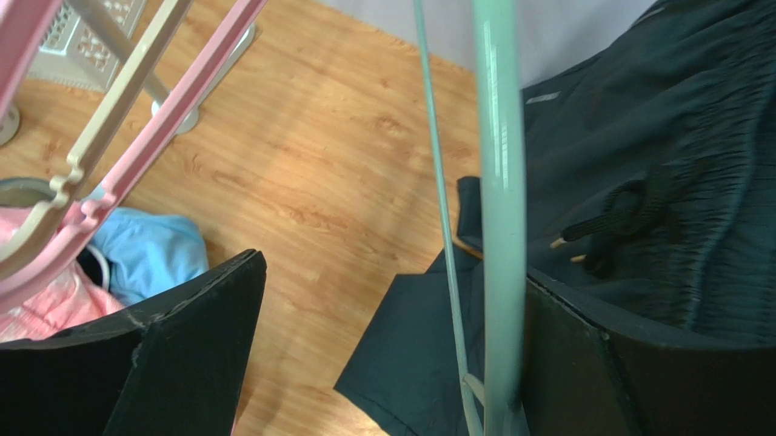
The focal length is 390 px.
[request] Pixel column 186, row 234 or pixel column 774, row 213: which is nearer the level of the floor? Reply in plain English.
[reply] It's pixel column 186, row 234.
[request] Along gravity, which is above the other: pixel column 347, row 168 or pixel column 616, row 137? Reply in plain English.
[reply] Pixel column 616, row 137 is higher.
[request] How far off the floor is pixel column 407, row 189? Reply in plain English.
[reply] It's 0.000m up.
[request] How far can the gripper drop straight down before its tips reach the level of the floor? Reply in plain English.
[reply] The drop is 0.403m.
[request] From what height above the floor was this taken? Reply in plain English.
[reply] The camera is at 0.552m.
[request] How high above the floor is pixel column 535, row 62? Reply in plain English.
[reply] It's 0.073m up.
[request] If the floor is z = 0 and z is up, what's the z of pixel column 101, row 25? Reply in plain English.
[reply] It's 0.210m up.
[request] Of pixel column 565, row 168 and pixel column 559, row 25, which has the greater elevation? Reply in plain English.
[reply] Pixel column 565, row 168 is higher.
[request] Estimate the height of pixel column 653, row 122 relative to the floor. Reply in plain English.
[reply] It's 0.311m up.
